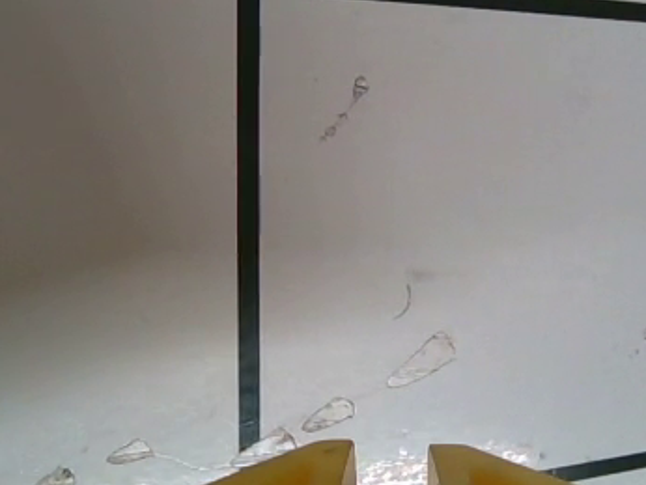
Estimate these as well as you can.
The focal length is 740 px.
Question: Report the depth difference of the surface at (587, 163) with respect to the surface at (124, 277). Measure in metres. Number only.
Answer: 0.022

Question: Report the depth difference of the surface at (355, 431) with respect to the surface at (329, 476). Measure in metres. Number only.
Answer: 0.064

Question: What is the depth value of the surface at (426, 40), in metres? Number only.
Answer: 0.135

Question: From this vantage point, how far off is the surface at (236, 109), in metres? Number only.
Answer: 0.128

